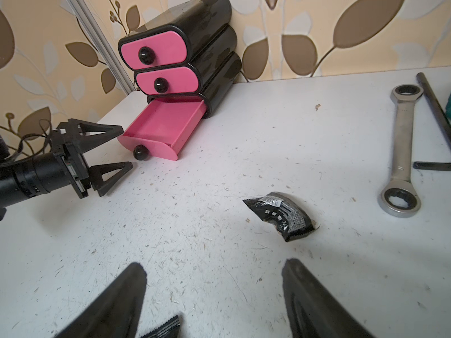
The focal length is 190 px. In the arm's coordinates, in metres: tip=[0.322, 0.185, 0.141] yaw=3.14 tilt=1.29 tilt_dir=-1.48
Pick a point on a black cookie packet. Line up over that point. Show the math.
Black cookie packet: pixel (274, 208)
Where the gripper would land: (254, 325)
Offset right in the picture ≈ 0.045 m
Offset up in the picture ≈ 0.098 m
Picture right, in the arm's axes = (cos(yaw), sin(yaw)) = (cos(3.14), sin(3.14)) = (-1.000, 0.002)
Picture up, in the arm's axes = (-sin(yaw), cos(yaw)) = (-0.002, -1.000)
Move = offset right × picture right + offset up × picture up = 0.045 × (-1.000, 0.002) + 0.098 × (-0.002, -1.000) = (-0.045, -0.098) m
Target = tip + move = (0.322, 0.185) + (-0.045, -0.098) = (0.277, 0.087) m
Distance to move = √((-0.045)² + (-0.098)²) = 0.108 m
Lined up to begin with (within 0.02 m)? 0.108 ≥ 0.02, so no
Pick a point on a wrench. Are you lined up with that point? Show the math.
Wrench: pixel (406, 93)
Where the gripper would land: (254, 325)
Offset right in the picture ≈ 0.296 m
Offset up in the picture ≈ 0.269 m
Picture right, in the arm's axes = (cos(yaw), sin(yaw)) = (cos(3.14), sin(3.14)) = (-1.000, 0.002)
Picture up, in the arm's axes = (-sin(yaw), cos(yaw)) = (-0.002, -1.000)
Move = offset right × picture right + offset up × picture up = 0.296 × (-1.000, 0.002) + 0.269 × (-0.002, -1.000) = (-0.297, -0.268) m
Target = tip + move = (0.322, 0.185) + (-0.297, -0.268) = (0.025, -0.083) m
Distance to move = √((-0.297)² + (-0.268)²) = 0.400 m
Lined up (within 0.02 m)? 0.400 ≥ 0.02, so no
